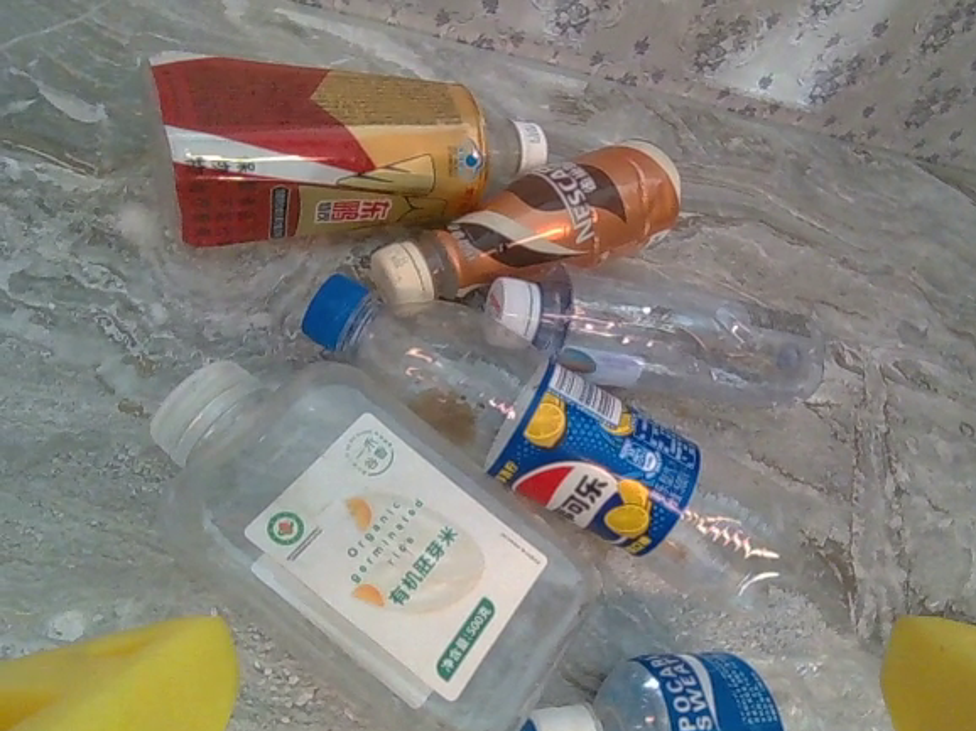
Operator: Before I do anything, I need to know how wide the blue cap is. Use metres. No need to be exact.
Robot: 0.02
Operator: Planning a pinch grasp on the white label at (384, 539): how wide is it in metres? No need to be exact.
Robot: 0.09
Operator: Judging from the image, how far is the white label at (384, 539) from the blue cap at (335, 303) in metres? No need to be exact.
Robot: 0.10
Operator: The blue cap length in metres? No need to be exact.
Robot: 0.03
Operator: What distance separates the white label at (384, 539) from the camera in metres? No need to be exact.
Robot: 0.23
